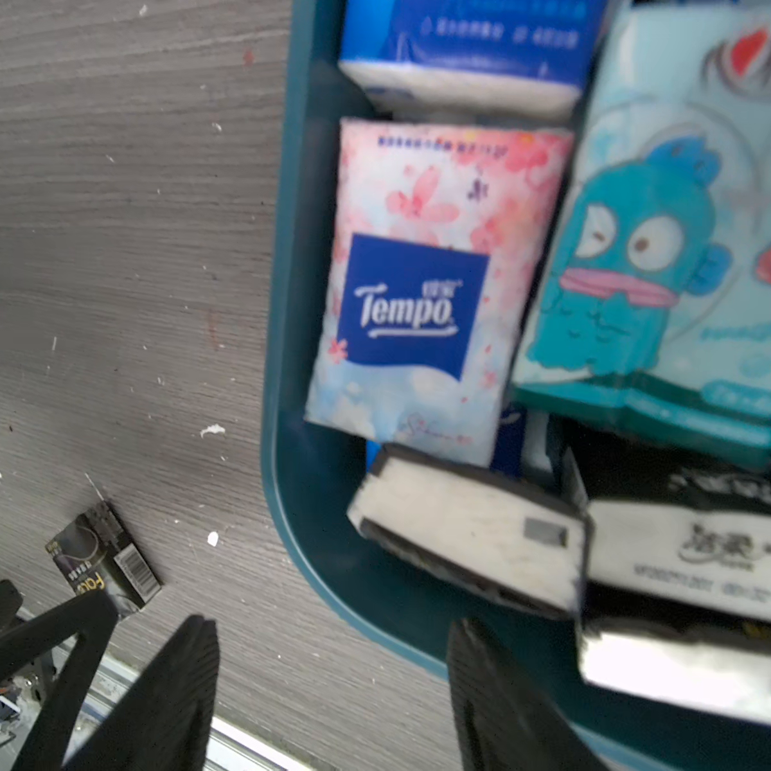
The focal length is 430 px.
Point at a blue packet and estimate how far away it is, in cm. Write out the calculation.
Location: (468, 53)
Edge pixels: (339, 60), (592, 60)
Size in pixels = 592 - 339 = 253 px
Actual size ≈ 5.0 cm
Distance from the camera = focal length · actual size / size in pixels = 430 · 5.0 / 253 = 8.5 cm
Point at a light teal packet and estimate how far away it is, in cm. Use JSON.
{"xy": [714, 233], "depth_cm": 7.8}
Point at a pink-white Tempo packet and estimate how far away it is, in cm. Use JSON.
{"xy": [419, 294], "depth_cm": 10.1}
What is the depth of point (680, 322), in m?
0.083
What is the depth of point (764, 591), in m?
0.086
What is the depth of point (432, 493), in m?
0.103
